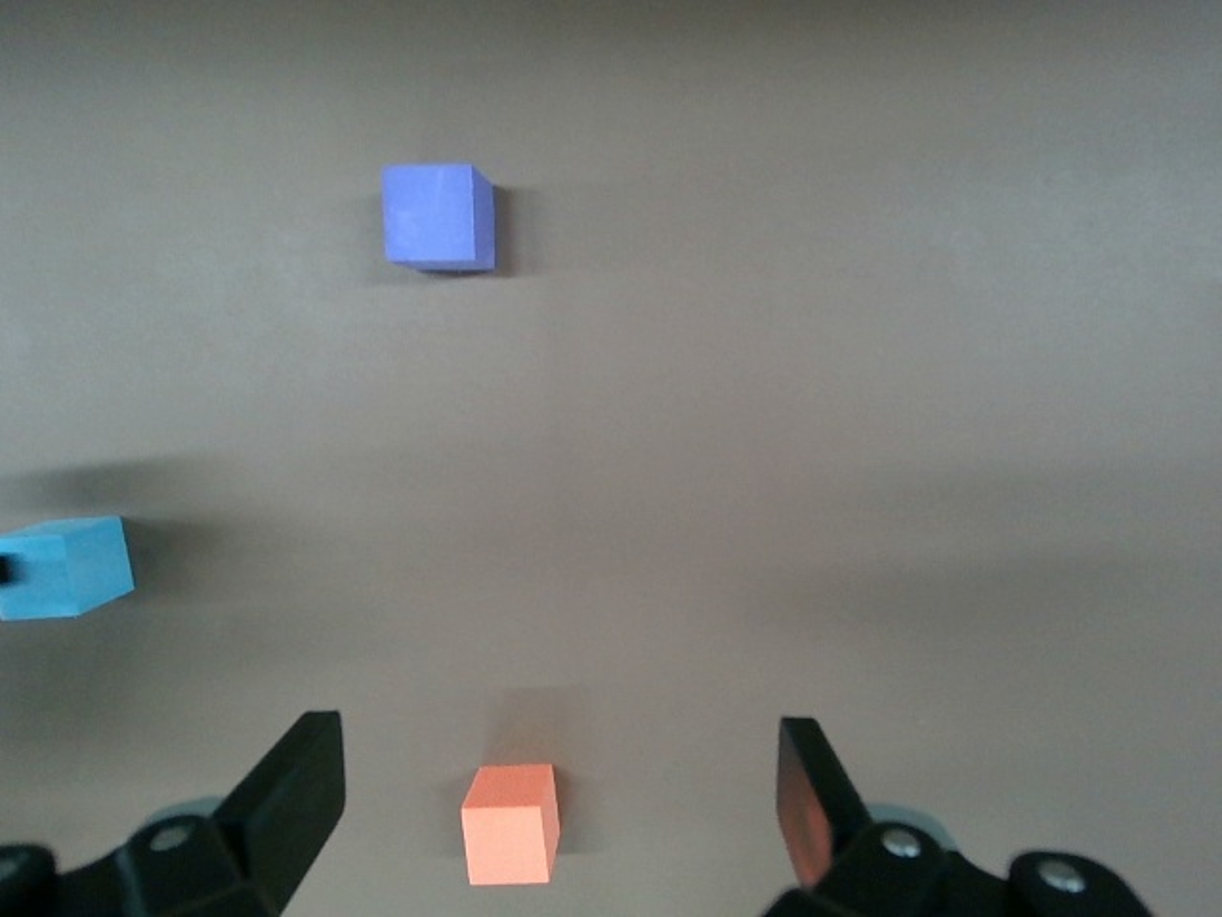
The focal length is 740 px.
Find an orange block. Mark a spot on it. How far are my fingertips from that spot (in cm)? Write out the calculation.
Where the fingertips would meet: at (567, 730), depth ≈ 16.4 cm
Orange block: at (510, 822), depth ≈ 54.0 cm
Forward = object depth − fingertip depth = 54.0 − 16.4 = 37.6 cm
Right of the fingertips ≈ -6.6 cm
Down from the fingertips ≈ 20.5 cm
Straight-line distance = √(forward² + right² + down²) = √(37.6² + (-6.6)² + 20.5²) = 43.3 cm
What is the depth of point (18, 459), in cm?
57.5
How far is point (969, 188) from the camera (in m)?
0.507
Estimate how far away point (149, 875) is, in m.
0.098
